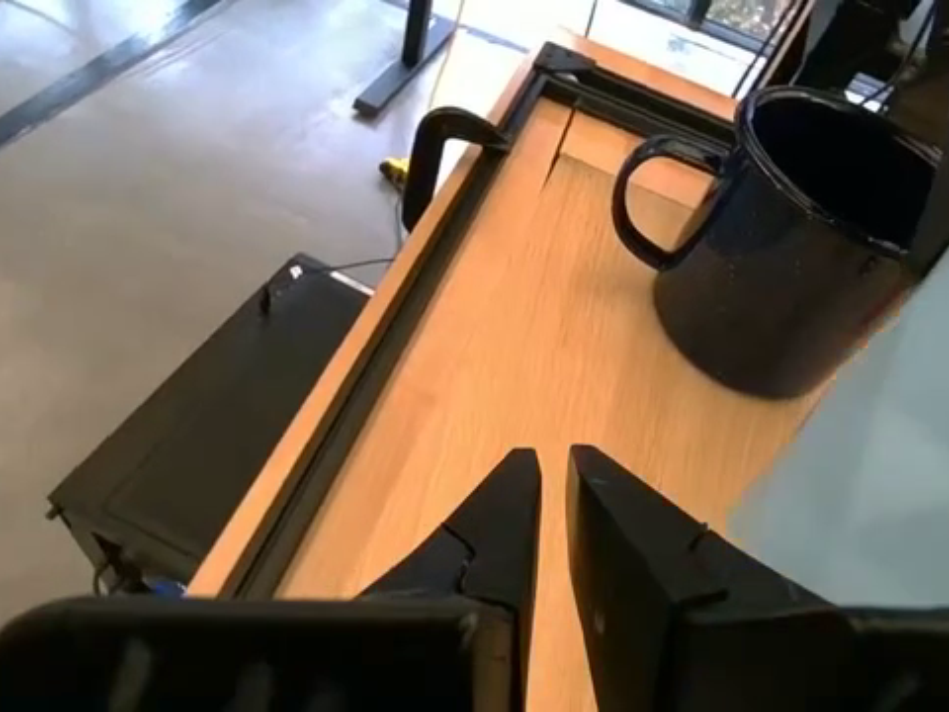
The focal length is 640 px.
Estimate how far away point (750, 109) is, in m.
0.236
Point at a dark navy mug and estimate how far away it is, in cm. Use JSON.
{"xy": [779, 279], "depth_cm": 22.8}
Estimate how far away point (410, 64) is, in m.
2.190
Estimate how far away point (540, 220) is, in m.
0.307
